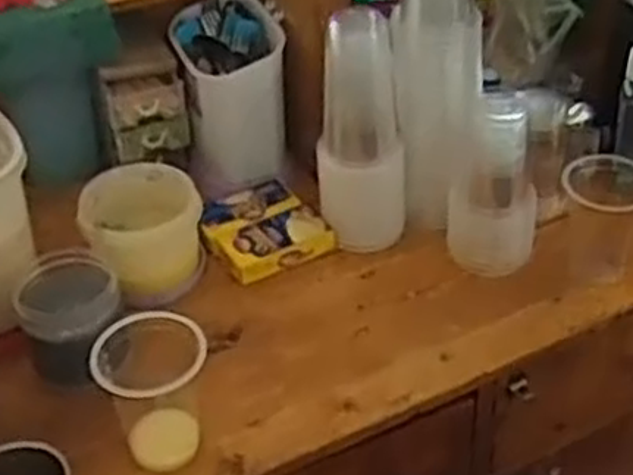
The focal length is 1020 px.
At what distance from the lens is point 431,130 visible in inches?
41.62

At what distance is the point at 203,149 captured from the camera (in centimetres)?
116.1

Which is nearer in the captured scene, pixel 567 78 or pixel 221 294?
pixel 221 294

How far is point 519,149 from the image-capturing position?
981 millimetres

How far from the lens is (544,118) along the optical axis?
42.01 inches

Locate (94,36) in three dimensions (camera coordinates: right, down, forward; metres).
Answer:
(-0.237, -0.216, 1.096)

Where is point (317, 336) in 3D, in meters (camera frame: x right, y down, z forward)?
(0.002, 0.095, 1.000)

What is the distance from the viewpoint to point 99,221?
0.979m

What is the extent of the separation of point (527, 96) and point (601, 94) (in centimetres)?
14.0

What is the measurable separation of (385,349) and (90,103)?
0.425 metres

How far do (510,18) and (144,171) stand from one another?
0.477 m

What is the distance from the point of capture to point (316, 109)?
1146 millimetres

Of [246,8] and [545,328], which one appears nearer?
[545,328]

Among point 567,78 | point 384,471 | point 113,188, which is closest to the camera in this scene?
point 384,471

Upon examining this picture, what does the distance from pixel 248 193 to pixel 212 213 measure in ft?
0.159

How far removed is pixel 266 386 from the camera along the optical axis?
94.7 cm

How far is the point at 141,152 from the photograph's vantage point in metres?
1.154

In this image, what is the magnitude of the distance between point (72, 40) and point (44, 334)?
0.345 meters

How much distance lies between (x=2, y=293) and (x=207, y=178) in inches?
11.99

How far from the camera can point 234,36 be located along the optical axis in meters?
1.165

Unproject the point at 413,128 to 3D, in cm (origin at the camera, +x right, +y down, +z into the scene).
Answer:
(10.2, -11.4, 106.1)

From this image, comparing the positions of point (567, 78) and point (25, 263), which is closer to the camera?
point (25, 263)

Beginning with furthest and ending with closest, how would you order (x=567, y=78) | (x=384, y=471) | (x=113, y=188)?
(x=567, y=78)
(x=113, y=188)
(x=384, y=471)
